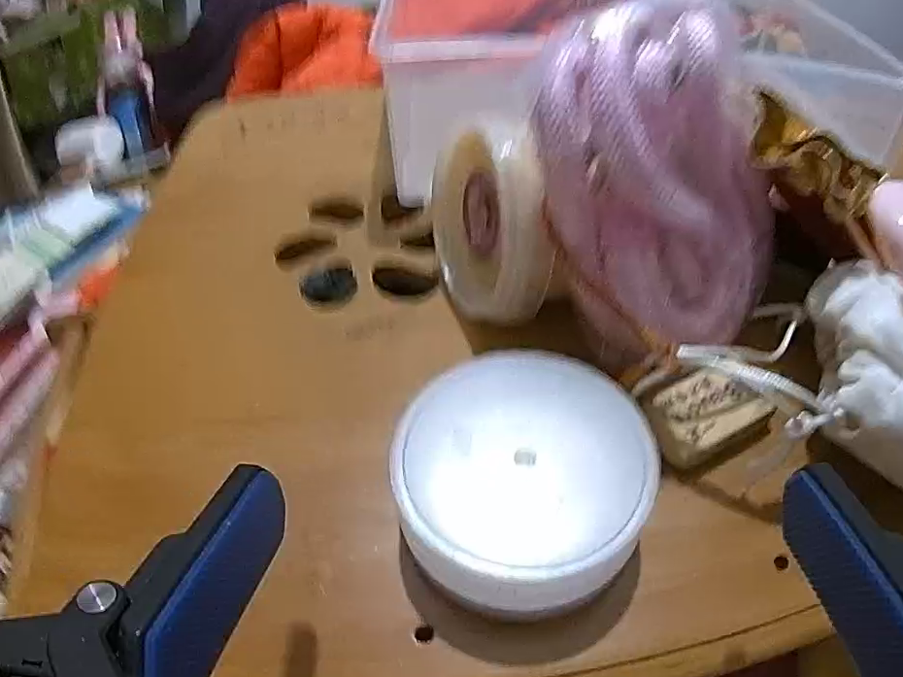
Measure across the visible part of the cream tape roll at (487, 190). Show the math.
Real span: about 6.2 cm
Opposite edges: (474, 127), (508, 324)
Apparent span = sqrt((508 - 474)^2 + (324 - 127)^2) = 200 px
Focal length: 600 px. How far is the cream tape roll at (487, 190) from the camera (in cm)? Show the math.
Distance from the camera = focal length * real span / apparent span = 600 * 6.2 / 200 = 18.6 cm
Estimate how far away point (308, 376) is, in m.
0.18
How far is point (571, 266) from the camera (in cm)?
16.1
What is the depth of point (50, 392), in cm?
31.3
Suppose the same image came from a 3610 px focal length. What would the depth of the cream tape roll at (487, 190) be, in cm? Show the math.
Distance from the camera = focal length * real span / apparent span = 3610 * 6.2 / 200 = 111.9 cm
